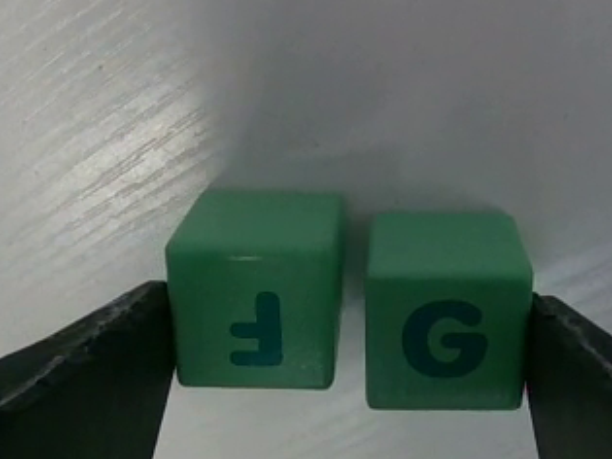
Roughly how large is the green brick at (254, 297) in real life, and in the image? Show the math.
True size ≈ 3.9 cm
Edge pixels: (254, 191), (254, 386)
Size in the image = 386 − 191 = 195 px
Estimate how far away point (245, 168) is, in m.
0.158
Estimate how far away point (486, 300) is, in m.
0.131
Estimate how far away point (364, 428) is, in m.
0.181
